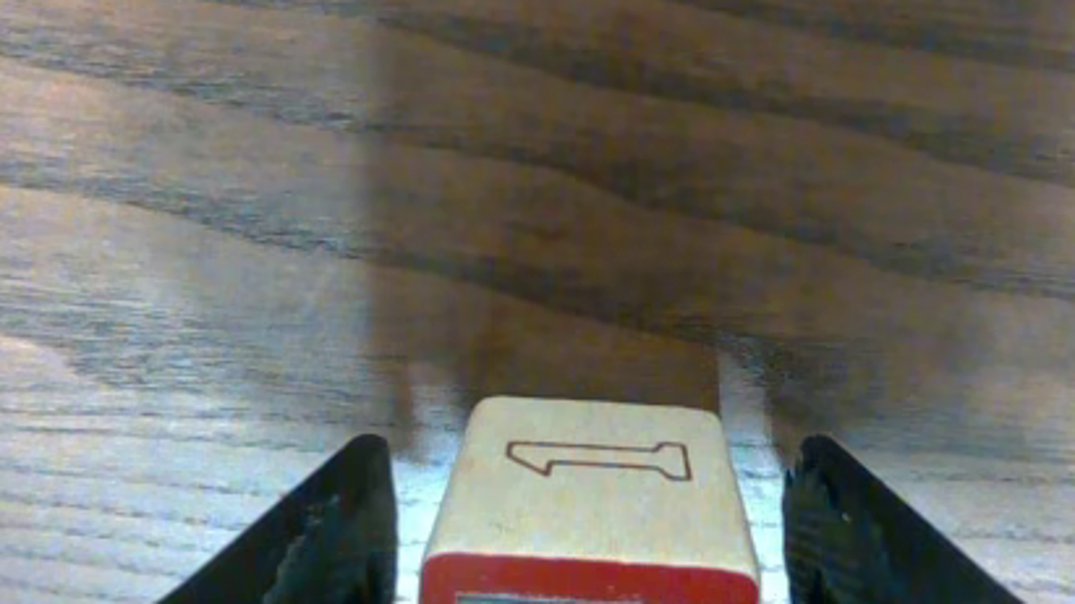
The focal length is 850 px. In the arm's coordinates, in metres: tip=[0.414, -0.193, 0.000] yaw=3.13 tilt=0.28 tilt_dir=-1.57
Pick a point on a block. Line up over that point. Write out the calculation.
Block: at (589, 555)
Going straight down, the gripper lands at: (573, 486)
Gap right in the image ≈ 0.002 m
Gap up in the image ≈ 0.006 m (as if seen from straight overhead; perspective puts the point's pixel below the landing spot)
Image right, in the arm's axes = (cos(yaw), sin(yaw)) = (cos(3.13), sin(3.13)) = (-1.000, 0.012)
Image up, in the arm's axes = (-sin(yaw), cos(yaw)) = (-0.012, -1.000)
Move = gap right * image right + gap up * image up = 0.002 * (-1.000, 0.012) + 0.006 * (-0.012, -1.000) = (-0.002, -0.006) m
New position = tip + move = (0.414, -0.193) + (-0.002, -0.006) = (0.412, -0.199) m
Distance to move = sqrt((-0.002)^2 + (-0.006)^2) = 0.006 m
Lined up to begin with (within 0.02 m)? 0.006 < 0.02, so yes
